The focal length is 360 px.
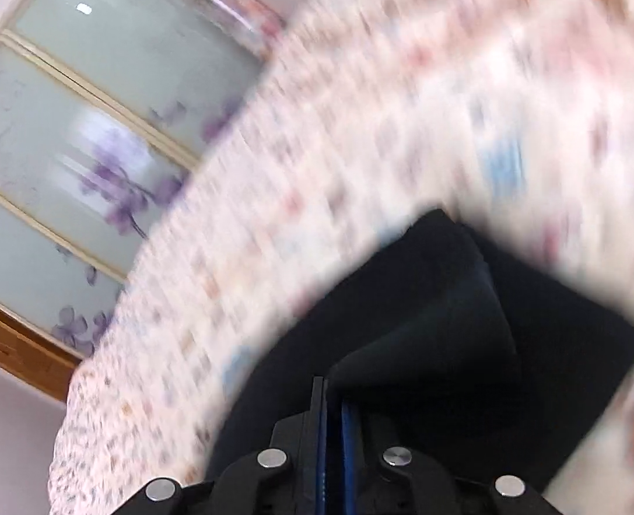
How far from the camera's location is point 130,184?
76.25 inches

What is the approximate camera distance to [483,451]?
11.7 centimetres

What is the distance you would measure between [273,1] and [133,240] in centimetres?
159.1

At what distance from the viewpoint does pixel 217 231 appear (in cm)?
64.9

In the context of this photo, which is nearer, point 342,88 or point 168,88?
point 342,88

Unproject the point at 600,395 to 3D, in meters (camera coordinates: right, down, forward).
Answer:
(0.111, 0.051, 0.100)

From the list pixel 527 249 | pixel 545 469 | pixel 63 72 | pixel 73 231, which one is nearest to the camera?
pixel 545 469

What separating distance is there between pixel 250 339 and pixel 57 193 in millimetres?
2156

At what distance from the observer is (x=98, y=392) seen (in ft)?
2.913

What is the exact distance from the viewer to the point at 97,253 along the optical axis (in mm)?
1993

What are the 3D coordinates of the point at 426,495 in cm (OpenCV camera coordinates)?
(2.2, 4.7, 5.8)

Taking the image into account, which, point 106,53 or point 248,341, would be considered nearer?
point 248,341

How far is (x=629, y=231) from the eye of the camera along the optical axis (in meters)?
0.116

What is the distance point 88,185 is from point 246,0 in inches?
54.14

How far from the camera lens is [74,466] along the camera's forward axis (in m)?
0.752

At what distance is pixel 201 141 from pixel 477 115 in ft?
6.635

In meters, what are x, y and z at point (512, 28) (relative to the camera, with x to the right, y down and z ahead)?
(0.169, -0.212, 0.239)

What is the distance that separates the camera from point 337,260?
297 mm

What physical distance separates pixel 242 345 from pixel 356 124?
26.8 centimetres

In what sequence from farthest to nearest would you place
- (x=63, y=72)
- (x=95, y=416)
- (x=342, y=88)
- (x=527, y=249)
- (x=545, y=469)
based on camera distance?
(x=63, y=72), (x=95, y=416), (x=342, y=88), (x=527, y=249), (x=545, y=469)

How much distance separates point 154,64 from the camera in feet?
5.678

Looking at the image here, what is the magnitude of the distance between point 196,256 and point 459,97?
1.823ft

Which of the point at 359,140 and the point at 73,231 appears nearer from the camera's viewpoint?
the point at 359,140
